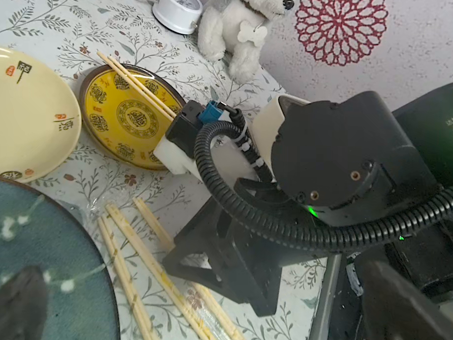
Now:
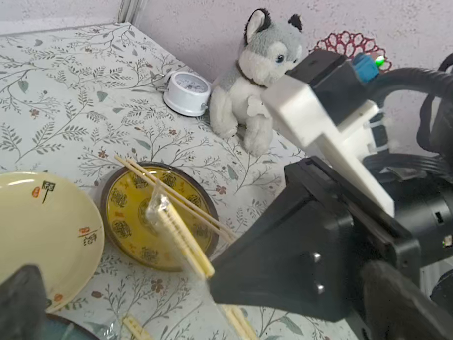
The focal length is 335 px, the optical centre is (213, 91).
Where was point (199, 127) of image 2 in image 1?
[186, 46]
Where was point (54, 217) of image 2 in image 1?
[28, 98]
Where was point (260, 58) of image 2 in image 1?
out of view
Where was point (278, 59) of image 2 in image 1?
out of view
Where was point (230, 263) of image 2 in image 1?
moved
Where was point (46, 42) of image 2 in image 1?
out of view
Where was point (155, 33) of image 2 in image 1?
out of view
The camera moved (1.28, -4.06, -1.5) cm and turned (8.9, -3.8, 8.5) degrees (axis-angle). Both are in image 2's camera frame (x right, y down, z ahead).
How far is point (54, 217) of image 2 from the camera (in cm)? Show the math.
Same point in image 1: (28, 98)
Lens distortion: small, but non-square pixels can throw off triangulation
Depth ≈ 35.5 cm
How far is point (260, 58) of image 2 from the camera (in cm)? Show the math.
Same point in image 1: out of view, so can't triangulate
Depth ≈ 56.6 cm
